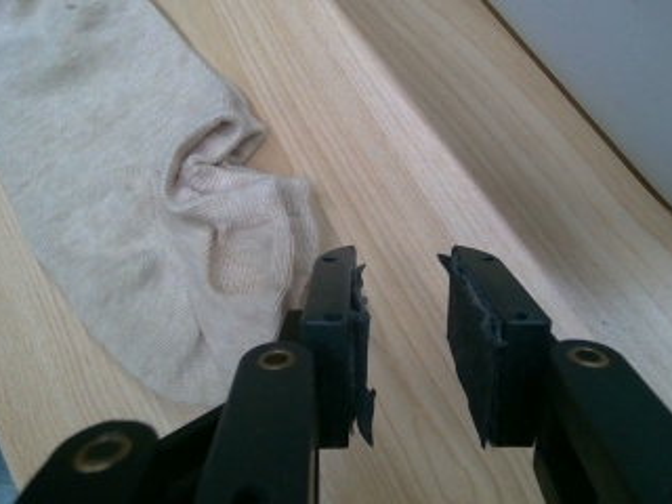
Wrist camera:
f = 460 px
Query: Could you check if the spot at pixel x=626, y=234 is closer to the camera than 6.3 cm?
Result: no
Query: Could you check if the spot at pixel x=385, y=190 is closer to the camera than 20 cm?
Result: yes
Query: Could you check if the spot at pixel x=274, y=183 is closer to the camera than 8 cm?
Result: no
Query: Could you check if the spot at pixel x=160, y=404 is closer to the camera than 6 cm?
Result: no
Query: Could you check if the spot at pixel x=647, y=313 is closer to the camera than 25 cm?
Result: yes
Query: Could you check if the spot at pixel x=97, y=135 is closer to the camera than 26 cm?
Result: yes
